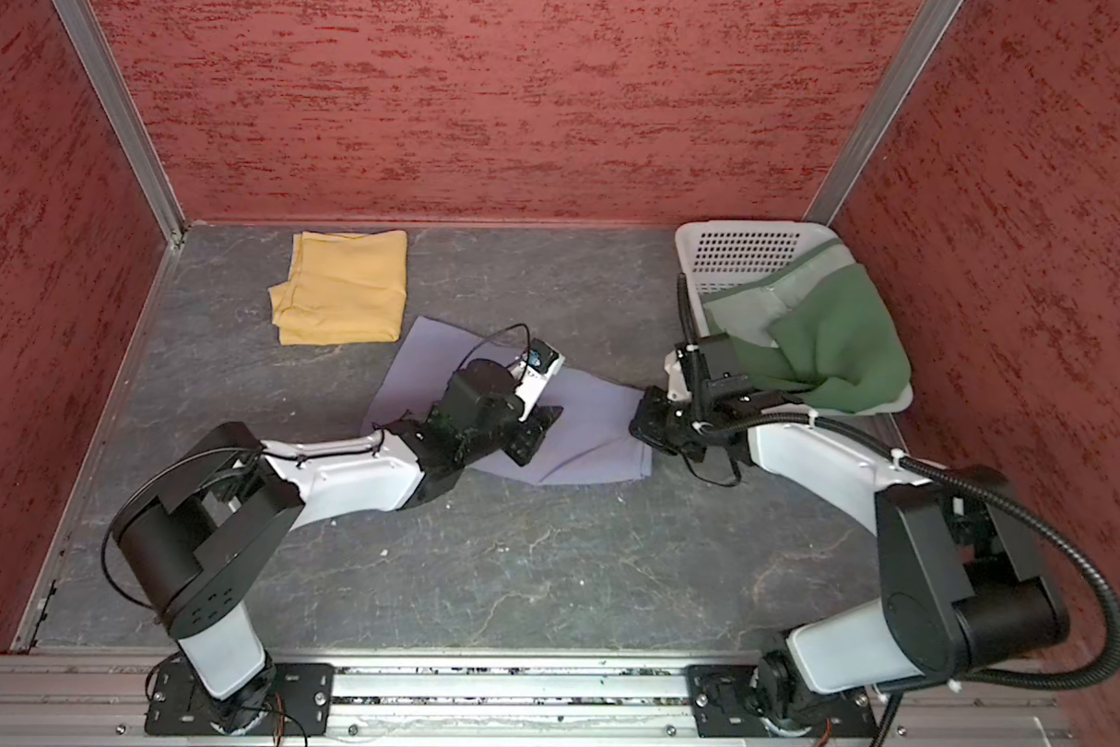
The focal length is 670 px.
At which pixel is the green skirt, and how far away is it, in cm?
(819, 321), 100.2 cm
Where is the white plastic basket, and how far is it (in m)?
(711, 255), 1.144 m
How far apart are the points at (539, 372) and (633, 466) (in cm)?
21.8
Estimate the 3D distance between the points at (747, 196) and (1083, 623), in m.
0.755
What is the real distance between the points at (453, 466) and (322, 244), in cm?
62.0
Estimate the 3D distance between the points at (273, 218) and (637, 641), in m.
0.943
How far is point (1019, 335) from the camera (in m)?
0.815
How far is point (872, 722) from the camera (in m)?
0.741
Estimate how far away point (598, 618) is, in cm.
81.5
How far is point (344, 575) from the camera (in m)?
0.846
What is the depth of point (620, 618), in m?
0.818
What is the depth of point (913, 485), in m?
0.484
